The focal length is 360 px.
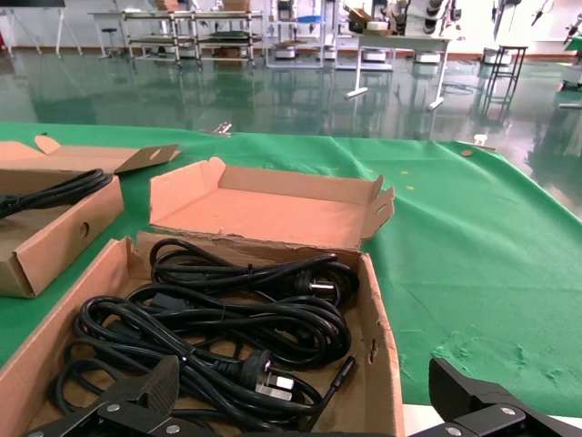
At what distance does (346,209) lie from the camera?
47.2 cm

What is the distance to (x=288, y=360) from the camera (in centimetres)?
27.4

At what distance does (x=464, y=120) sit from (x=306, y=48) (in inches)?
105.65

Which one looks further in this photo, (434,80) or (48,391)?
(434,80)

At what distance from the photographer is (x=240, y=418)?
232 mm

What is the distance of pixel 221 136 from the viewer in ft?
2.405

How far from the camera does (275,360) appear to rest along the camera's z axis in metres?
0.278

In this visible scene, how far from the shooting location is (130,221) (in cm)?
46.1

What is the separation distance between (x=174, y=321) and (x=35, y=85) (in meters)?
5.034

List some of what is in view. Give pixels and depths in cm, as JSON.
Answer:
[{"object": "low box", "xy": [55, 238], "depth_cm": 35.7}]

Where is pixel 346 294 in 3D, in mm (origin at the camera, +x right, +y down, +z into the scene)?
(48, 66, 318)

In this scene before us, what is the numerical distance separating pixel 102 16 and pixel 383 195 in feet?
20.140

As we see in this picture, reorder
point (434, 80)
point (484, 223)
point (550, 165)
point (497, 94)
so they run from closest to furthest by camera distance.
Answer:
point (484, 223) → point (550, 165) → point (497, 94) → point (434, 80)

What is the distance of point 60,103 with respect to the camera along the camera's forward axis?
3.522m

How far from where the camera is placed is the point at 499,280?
36.1 centimetres

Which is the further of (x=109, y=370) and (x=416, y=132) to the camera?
(x=416, y=132)

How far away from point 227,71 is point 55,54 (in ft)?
9.937

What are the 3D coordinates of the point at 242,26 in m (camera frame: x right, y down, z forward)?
(-0.696, -2.664, 4.873)
